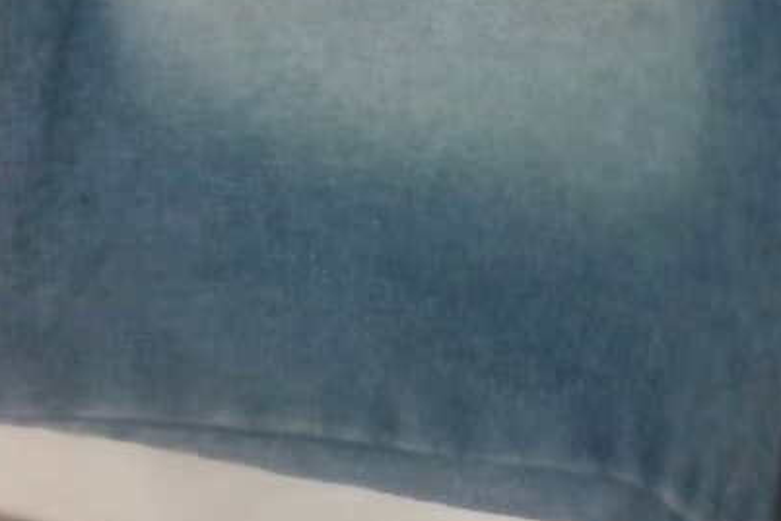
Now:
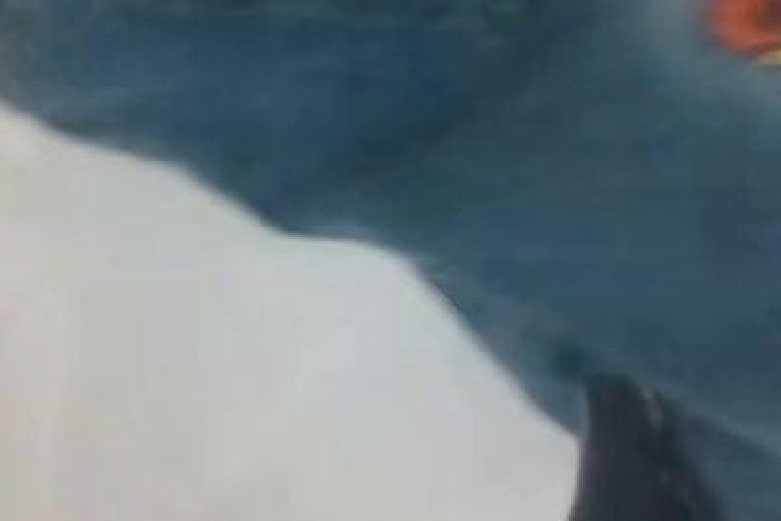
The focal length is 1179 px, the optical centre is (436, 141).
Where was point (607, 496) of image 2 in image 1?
on the gripper
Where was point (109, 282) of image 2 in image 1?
out of view
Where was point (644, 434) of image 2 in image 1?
on the gripper
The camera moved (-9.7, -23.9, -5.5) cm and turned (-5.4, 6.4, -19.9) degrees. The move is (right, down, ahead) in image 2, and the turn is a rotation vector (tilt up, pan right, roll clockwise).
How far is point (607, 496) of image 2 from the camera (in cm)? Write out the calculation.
Match in image 1: it moves with the camera, so can't triangulate
Depth by eye ≈ 9.9 cm
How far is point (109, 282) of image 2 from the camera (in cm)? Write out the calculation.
Match in image 1: out of view, so can't triangulate
Depth by eye ≈ 42.9 cm
